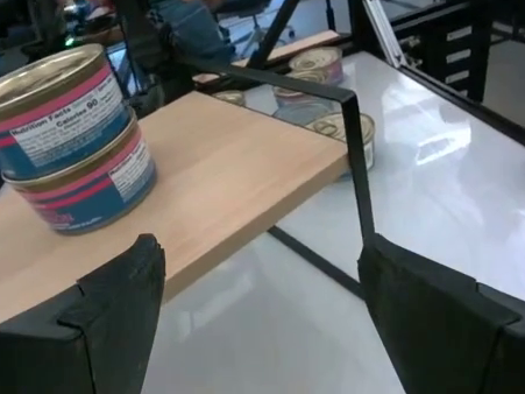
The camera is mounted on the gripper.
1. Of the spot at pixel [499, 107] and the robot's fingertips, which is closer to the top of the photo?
The spot at pixel [499, 107].
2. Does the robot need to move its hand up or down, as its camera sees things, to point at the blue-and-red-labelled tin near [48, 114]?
Up.
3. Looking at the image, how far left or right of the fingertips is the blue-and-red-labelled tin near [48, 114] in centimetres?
Left by 9.7 cm.
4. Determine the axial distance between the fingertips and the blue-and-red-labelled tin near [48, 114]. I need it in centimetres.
8.7 cm.
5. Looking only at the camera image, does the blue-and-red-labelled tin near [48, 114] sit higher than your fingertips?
Yes.
